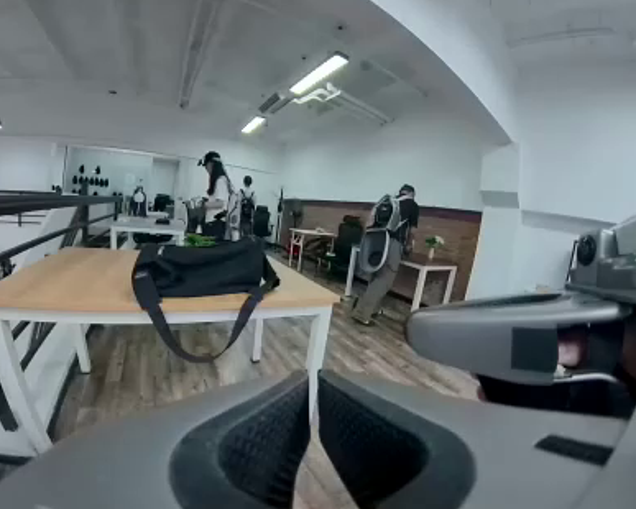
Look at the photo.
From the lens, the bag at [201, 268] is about 0.8 m away.
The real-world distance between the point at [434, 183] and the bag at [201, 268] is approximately 3.2 m.
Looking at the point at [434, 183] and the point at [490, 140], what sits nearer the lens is the point at [490, 140].
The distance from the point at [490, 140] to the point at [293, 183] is 4.5 m.
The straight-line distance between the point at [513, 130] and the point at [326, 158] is 3.6 m.
